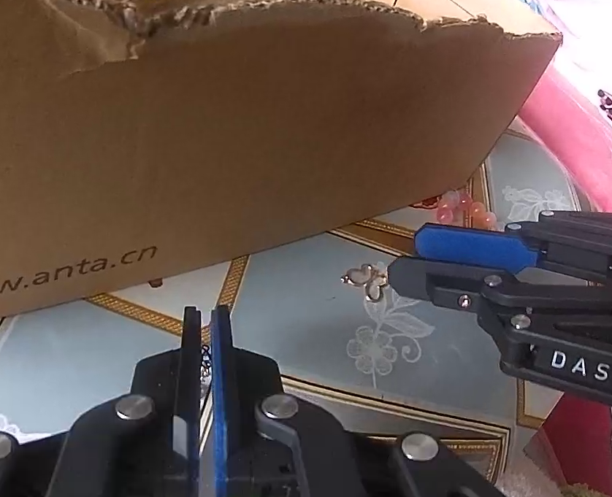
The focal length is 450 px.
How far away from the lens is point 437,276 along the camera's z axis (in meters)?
0.176

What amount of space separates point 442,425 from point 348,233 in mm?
97

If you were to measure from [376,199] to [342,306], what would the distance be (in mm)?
53

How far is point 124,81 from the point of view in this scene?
8.1 cm

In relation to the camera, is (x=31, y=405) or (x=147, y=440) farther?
(x=31, y=405)

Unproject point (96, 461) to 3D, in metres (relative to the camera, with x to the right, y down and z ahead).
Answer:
(-0.032, 0.036, 0.061)

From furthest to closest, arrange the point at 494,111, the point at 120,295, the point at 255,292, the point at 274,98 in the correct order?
the point at 494,111 → the point at 255,292 → the point at 120,295 → the point at 274,98

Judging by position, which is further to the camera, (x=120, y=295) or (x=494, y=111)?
(x=494, y=111)

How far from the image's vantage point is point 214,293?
165mm

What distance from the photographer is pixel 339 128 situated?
0.140 metres

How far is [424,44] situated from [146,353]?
0.440 feet

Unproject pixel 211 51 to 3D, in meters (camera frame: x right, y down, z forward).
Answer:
(-0.019, -0.042, 0.086)

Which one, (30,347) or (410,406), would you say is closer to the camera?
(30,347)

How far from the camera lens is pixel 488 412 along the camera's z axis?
17.7 cm

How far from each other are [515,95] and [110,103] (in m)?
0.197

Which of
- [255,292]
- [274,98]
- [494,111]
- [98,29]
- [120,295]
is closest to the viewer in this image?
[98,29]

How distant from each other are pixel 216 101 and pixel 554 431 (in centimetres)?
21.0

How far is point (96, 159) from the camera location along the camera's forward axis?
0.094 meters

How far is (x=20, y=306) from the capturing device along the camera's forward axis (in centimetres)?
12.5

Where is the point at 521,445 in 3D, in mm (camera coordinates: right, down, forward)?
(102, 89, 173)

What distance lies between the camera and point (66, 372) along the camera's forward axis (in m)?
0.125

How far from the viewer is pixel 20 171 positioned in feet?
0.273
